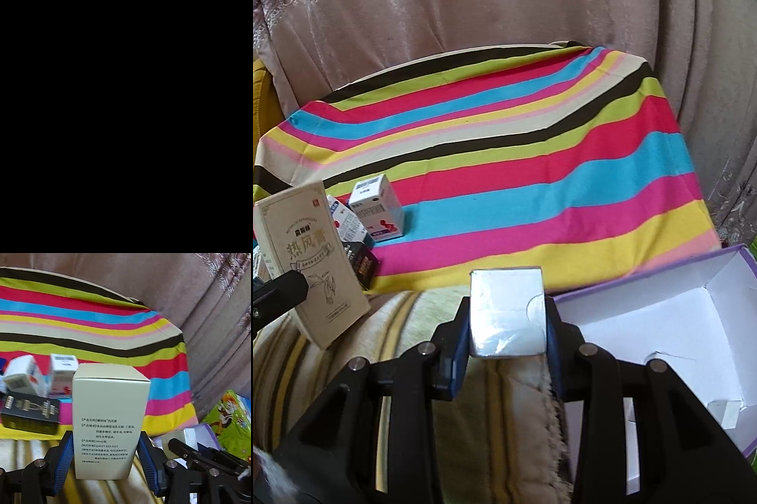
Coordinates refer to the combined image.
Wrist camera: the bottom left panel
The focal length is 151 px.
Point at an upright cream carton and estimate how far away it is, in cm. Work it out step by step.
Pixel: (110, 416)
Endpoints: (72, 421), (142, 423)
Span in the image = sqrt((142 - 72)^2 + (423 - 421)^2) = 70 px
True span ≈ 4.8 cm
Depth = focal length * true span / span in the image = 151 * 4.8 / 70 = 10.4 cm
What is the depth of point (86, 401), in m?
0.094
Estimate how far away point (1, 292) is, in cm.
37.3
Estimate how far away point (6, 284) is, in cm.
37.6
